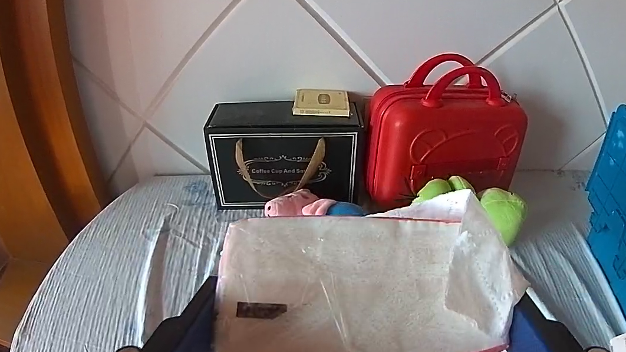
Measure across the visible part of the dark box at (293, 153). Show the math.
Actual size: about 27.7 cm
Opposite edges: (208, 156), (363, 151)
Apparent size = sqrt((363 - 208)^2 + (156 - 151)^2) = 155 px
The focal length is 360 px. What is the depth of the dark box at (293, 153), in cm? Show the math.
Depth = focal length * actual size / apparent size = 360 * 27.7 / 155 = 64.3 cm
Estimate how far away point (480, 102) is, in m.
0.606
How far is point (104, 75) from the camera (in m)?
0.605
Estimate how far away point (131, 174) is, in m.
0.756
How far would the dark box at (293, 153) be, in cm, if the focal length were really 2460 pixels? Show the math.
Depth = focal length * actual size / apparent size = 2460 * 27.7 / 155 = 439.6 cm
